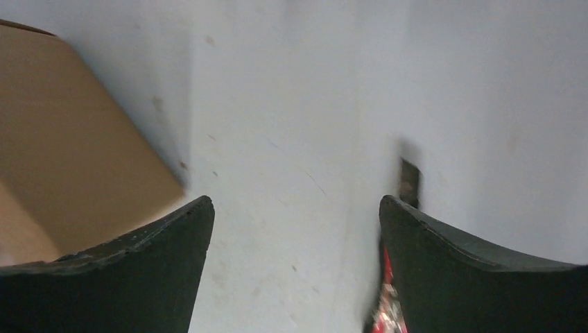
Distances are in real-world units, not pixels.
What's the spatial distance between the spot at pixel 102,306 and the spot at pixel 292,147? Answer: 18.8 centimeters
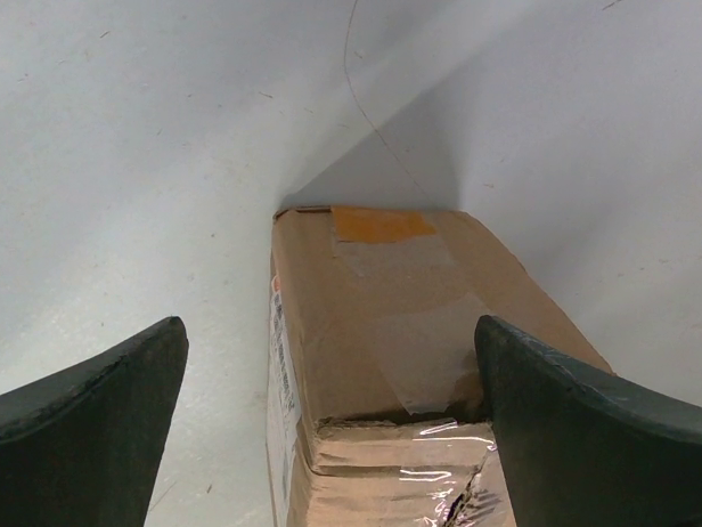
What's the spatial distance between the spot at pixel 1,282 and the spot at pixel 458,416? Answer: 19.7 centimeters
